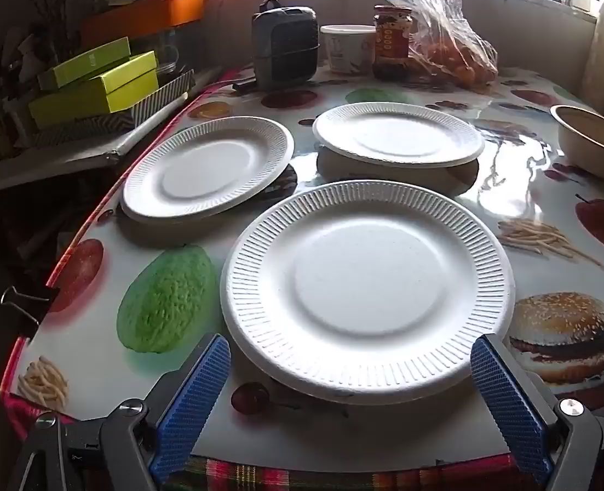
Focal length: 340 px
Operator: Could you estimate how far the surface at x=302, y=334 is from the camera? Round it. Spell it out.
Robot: Seventeen centimetres.
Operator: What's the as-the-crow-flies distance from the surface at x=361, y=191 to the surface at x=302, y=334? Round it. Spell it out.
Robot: Thirteen centimetres.
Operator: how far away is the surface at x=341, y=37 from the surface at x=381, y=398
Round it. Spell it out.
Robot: Fifty-seven centimetres.
